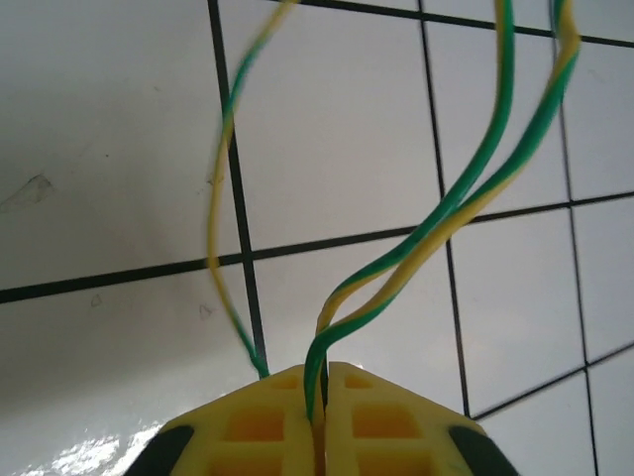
the point at <543, 87> camera depth: 9 inches
measured depth of the tiled table at <99, 129>: 5 inches
depth margin the point at <327, 81> over the point at <173, 73>: 1 inch
nearest pick (the point at <124, 413>, the point at <578, 217>): The point at <124, 413>
